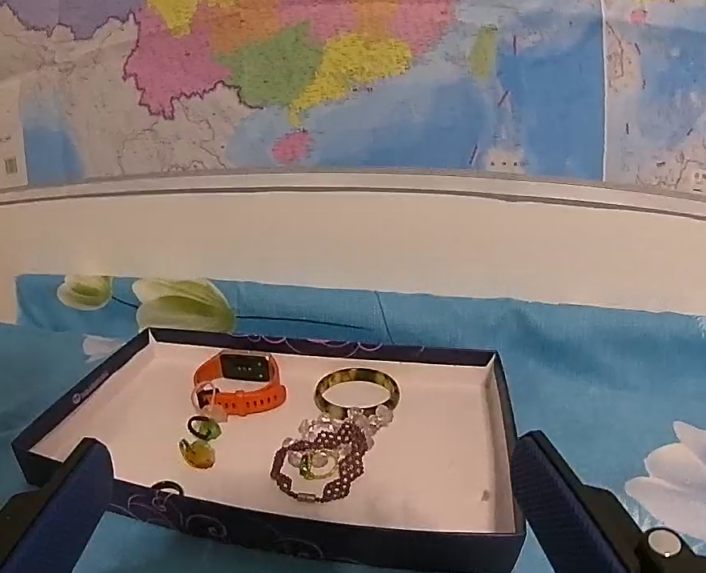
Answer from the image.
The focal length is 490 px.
- Hey, which is nearer the camera, point (602, 226) or point (355, 271)?
[A] point (355, 271)
[B] point (602, 226)
- B
- Distance of point (4, 500) from the lens?
[A] 0.78 metres
[B] 0.23 metres
[C] 0.42 metres
- B
- Which of point (99, 194) or point (335, 542) is the shorter distance from the camera?
[A] point (99, 194)
[B] point (335, 542)
- B
- In three-dimensional space, how far apart are point (18, 69) and point (355, 271)?
[A] 0.33 metres
[B] 0.49 metres
[C] 0.22 metres
[D] 0.72 metres
- B
- Point (99, 194) and point (602, 226): distance?
[A] 0.51 metres
[B] 0.28 metres
- A
- How much is the distance from point (4, 500) to point (335, 542)?
[A] 0.21 metres
[B] 0.09 metres
[C] 0.33 metres
[D] 0.13 metres
- A
